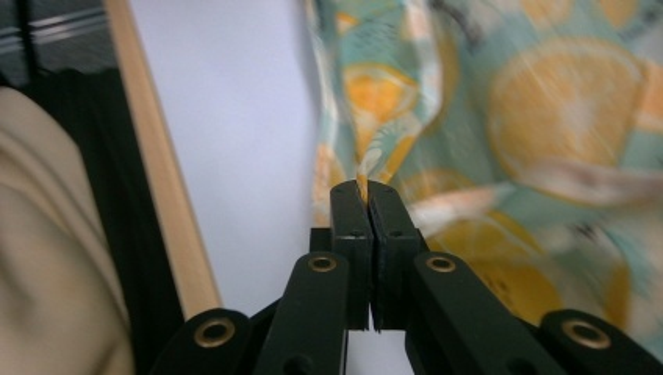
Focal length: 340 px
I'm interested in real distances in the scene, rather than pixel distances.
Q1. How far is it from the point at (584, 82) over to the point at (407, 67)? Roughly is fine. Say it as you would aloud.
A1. two inches

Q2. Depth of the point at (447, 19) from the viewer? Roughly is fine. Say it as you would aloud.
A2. five inches

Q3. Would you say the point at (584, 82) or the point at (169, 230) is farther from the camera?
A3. the point at (169, 230)

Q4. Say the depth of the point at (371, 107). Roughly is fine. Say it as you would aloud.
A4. five inches

